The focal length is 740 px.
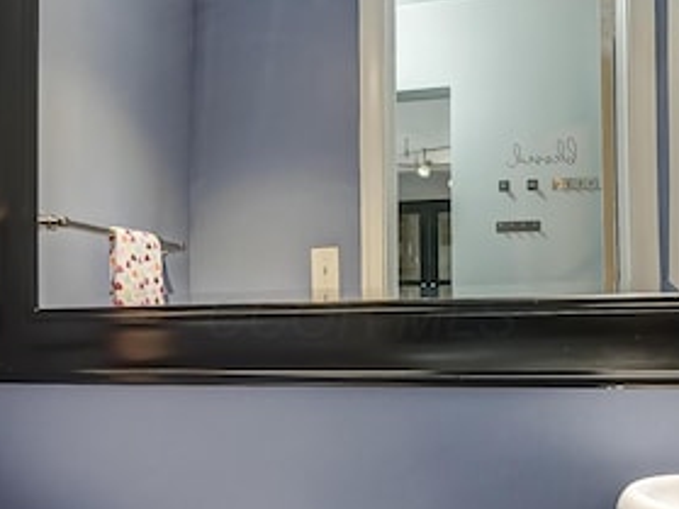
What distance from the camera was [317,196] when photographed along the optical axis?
3.98 ft

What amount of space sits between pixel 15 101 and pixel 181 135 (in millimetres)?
292

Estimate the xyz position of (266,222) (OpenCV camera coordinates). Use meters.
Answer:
(-0.12, -0.05, 1.24)

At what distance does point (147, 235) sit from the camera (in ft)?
4.26

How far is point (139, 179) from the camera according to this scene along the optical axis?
133 cm

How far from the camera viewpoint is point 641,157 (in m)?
1.05

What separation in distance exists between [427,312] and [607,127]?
37 cm

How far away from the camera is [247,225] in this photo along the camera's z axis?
49.1 inches

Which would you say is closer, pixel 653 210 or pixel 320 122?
pixel 653 210

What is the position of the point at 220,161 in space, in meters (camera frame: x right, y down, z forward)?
(-0.20, -0.15, 1.28)

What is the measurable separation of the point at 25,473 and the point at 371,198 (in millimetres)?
753

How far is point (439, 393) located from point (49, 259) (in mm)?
719

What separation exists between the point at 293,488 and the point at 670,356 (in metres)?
0.58

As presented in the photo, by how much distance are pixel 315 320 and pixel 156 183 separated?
1.29 ft

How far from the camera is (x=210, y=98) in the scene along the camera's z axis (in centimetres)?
130

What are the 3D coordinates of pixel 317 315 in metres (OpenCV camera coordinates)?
(-0.03, 0.10, 1.15)

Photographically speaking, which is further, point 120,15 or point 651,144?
point 120,15

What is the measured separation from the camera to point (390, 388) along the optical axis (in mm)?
1094

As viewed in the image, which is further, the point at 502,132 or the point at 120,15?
the point at 120,15

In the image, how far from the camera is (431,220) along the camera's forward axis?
1.14 meters

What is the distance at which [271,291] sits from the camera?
3.95ft
